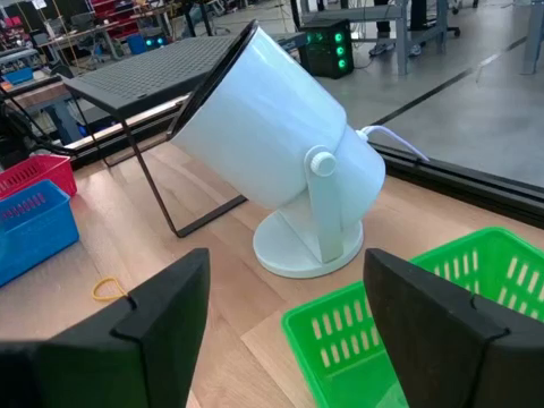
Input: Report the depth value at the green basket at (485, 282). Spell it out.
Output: twenty-five centimetres
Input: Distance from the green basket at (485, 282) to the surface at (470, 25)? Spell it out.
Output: four hundred thirty-five centimetres
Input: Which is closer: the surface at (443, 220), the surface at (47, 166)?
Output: the surface at (443, 220)
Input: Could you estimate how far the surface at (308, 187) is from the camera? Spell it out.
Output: twenty-six centimetres
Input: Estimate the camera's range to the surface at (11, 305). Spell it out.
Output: thirty-seven centimetres
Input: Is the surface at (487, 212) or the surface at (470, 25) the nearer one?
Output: the surface at (487, 212)
